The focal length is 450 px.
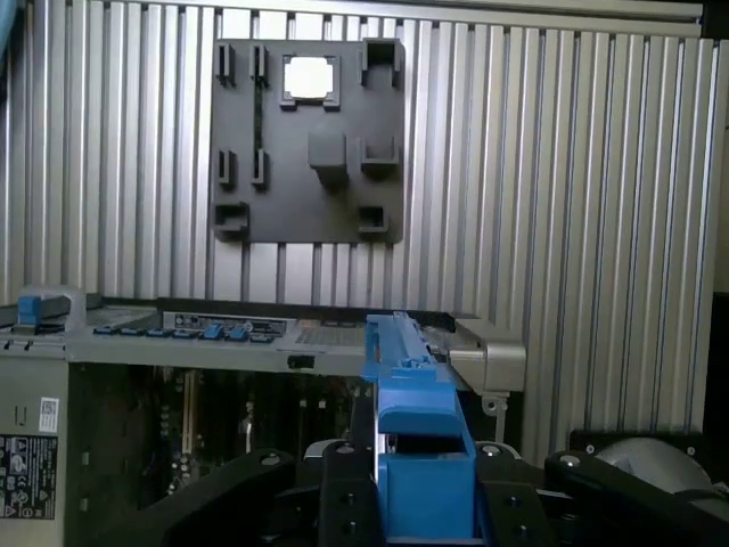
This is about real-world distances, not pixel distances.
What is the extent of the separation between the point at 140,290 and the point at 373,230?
261 mm

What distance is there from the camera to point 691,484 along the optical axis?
17.43 inches

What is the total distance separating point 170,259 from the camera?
48.9 centimetres

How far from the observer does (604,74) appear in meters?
0.512

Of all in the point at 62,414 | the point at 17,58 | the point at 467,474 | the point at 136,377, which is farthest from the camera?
the point at 17,58

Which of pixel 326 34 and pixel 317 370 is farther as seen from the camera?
pixel 326 34

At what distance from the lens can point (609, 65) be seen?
0.516 m

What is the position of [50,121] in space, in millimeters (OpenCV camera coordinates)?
(-339, -171, 482)

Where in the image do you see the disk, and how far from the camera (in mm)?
(416, 427), 113 mm

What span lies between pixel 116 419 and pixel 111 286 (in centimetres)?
15.3

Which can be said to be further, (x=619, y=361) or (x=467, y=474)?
(x=619, y=361)

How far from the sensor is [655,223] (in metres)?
0.513

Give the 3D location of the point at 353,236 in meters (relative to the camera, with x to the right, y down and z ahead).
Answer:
(-0.011, -0.047, 0.493)

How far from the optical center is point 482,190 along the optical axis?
1.664ft

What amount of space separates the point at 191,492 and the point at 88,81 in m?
0.537

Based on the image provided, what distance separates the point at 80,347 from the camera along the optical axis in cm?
32.5

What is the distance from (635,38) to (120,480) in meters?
0.715

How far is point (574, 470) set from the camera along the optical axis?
108 mm
